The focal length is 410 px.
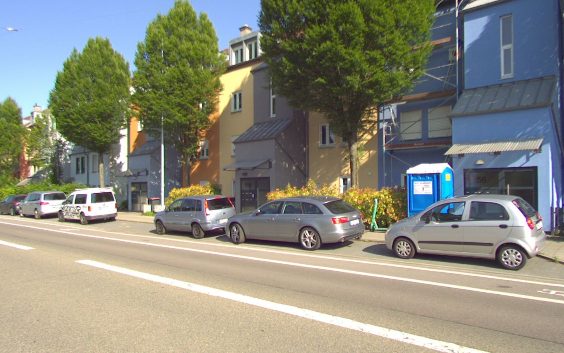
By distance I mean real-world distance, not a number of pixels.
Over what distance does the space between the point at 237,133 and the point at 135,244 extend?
1360cm

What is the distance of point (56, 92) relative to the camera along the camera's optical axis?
98.0 feet

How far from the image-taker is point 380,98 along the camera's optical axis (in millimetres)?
15908

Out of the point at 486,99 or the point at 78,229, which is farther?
the point at 78,229

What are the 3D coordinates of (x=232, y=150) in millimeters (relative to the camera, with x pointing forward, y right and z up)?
(25868, -3149, 1581)

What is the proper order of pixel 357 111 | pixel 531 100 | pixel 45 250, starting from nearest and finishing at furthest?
pixel 45 250, pixel 531 100, pixel 357 111

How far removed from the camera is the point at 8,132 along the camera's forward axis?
135 feet

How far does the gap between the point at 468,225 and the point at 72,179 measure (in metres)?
39.2

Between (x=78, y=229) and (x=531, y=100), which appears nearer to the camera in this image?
(x=531, y=100)

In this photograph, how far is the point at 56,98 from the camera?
96.5 ft

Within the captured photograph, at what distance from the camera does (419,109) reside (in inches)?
712

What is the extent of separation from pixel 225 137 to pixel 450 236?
1874 centimetres

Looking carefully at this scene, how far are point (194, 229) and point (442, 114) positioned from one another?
1119 cm

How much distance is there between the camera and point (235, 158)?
83.9 feet

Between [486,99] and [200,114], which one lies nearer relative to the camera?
[486,99]

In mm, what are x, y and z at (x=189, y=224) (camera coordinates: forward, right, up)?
(15157, -3458, -1748)

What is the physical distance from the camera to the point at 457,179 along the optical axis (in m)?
14.5

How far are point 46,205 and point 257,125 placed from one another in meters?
14.2

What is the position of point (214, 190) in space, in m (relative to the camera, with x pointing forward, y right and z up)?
(21.71, -3.59, -0.70)

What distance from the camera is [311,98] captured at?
16345 mm

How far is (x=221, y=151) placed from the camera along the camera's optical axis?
26470 mm

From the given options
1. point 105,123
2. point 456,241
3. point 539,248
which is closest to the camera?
point 539,248

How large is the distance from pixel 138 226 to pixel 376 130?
1261cm
